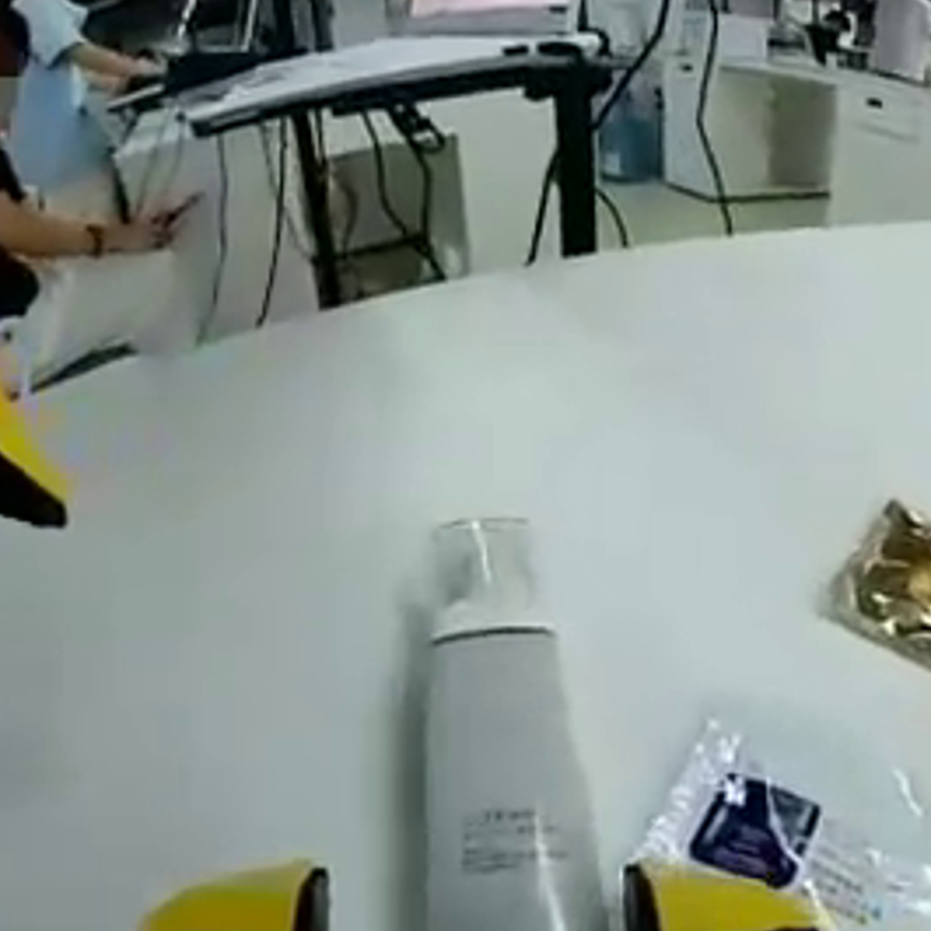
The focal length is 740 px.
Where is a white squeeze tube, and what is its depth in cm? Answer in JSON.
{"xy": [512, 876], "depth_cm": 11.0}
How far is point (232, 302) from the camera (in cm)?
148.3
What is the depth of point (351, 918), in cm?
13.4
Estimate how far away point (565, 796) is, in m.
0.124
